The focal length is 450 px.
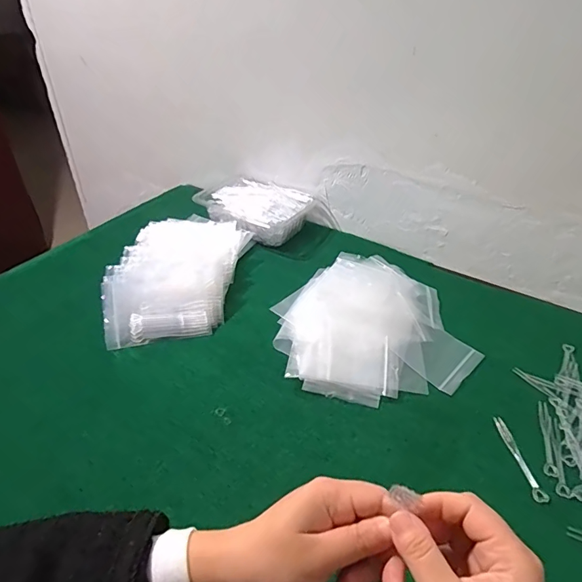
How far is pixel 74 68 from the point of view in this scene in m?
0.886

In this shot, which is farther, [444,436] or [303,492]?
[444,436]

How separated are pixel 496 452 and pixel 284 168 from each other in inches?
20.97

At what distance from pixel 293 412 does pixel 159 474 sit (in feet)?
0.453

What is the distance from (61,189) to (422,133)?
6.367 feet

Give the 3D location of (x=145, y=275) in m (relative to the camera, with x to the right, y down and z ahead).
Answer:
(-0.181, -0.019, 0.555)

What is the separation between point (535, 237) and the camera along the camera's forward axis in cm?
56.8

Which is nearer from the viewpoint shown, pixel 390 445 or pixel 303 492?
pixel 303 492

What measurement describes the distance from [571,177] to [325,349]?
34.4 centimetres

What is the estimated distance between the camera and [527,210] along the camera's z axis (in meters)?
0.560

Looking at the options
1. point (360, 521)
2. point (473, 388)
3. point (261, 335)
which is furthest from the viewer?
point (261, 335)

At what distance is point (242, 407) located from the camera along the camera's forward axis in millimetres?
459

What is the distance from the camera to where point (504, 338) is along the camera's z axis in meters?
0.539

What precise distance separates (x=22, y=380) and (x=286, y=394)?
286 millimetres

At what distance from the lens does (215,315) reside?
1.814 feet

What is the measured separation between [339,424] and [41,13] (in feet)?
3.034

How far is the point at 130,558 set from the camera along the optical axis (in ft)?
0.868

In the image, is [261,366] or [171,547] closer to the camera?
[171,547]

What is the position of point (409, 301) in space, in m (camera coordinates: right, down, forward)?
(0.151, 0.014, 0.570)

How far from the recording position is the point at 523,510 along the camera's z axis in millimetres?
376

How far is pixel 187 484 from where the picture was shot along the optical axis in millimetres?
393

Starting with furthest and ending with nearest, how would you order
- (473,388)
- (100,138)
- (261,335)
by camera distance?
1. (100,138)
2. (261,335)
3. (473,388)

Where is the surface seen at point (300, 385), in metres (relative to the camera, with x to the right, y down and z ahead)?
(0.010, 0.100, 0.474)
